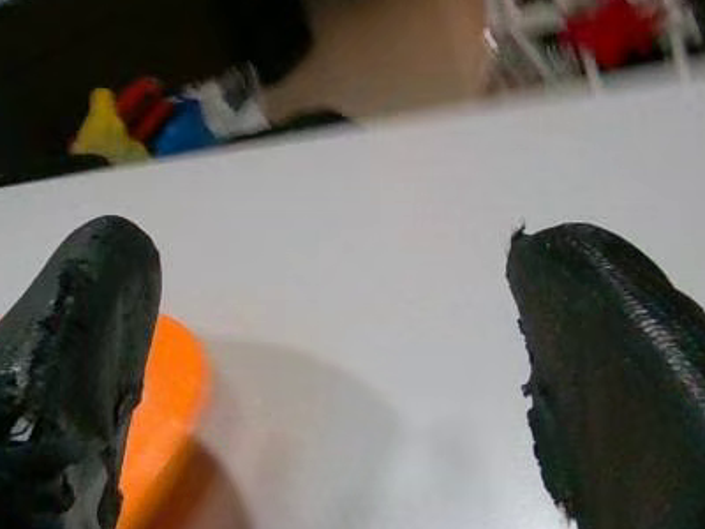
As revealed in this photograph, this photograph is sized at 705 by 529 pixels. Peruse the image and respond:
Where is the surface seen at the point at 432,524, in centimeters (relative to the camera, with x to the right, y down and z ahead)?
(2.6, 8.7, 25.5)

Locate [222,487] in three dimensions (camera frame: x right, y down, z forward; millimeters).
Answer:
(-52, 88, 291)

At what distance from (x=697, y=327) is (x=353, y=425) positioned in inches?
9.56

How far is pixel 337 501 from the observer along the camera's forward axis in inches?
10.82

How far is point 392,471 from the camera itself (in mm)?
279

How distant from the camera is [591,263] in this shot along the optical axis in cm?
8.4

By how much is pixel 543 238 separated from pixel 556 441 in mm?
25

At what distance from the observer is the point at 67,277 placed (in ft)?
0.243

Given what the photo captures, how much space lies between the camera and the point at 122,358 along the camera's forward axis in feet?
0.251

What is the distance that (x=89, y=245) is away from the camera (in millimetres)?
82

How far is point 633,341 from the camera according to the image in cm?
7.4

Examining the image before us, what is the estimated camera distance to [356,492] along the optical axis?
0.275 m

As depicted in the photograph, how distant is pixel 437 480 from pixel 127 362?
0.209m

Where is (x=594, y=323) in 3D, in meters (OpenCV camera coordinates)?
(0.026, 0.006, 0.080)

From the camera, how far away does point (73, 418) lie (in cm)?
6.5

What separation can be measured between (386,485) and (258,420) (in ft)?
0.236
